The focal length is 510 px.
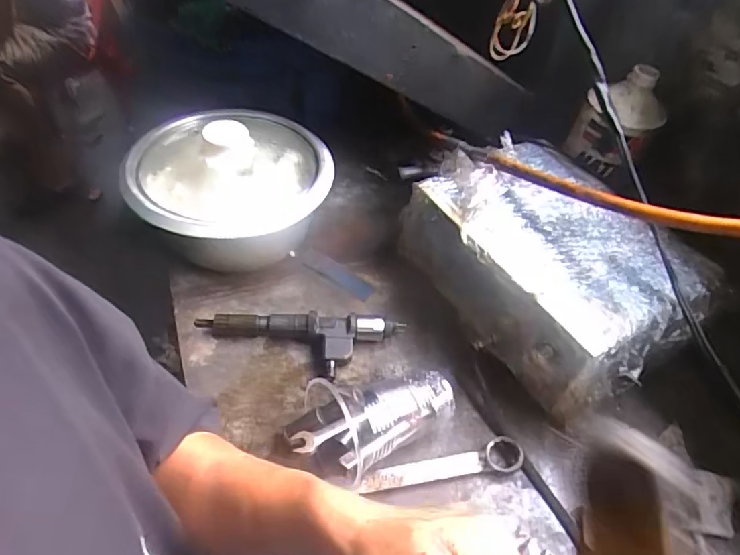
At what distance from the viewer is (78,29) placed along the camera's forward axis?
1.881 meters

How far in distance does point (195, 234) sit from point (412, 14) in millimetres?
318

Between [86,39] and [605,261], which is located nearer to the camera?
[605,261]

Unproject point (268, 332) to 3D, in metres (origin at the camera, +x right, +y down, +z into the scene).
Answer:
(-0.105, 0.057, 0.531)

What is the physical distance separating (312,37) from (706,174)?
423 mm

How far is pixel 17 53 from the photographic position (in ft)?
5.498

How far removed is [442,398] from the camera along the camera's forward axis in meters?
0.458

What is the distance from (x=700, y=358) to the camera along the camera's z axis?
0.534m

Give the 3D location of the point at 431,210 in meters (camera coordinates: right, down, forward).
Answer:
(0.065, -0.072, 0.544)

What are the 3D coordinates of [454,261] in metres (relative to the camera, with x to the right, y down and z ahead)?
(0.090, -0.017, 0.544)

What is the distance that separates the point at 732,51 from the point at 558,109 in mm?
204

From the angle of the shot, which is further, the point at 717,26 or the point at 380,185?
the point at 380,185

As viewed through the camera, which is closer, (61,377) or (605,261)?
(61,377)

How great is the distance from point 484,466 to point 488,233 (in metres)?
0.215

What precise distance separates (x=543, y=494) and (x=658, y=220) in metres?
0.256

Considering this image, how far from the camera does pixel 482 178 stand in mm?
530

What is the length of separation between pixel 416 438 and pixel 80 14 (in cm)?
209.0

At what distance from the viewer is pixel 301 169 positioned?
1.965 ft

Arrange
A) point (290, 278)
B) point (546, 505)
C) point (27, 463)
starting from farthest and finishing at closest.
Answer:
point (290, 278) → point (546, 505) → point (27, 463)

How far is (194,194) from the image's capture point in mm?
609

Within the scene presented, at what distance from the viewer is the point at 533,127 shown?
2.285 feet

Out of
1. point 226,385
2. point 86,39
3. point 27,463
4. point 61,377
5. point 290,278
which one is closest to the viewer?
point 27,463

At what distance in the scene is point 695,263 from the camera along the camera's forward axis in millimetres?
494
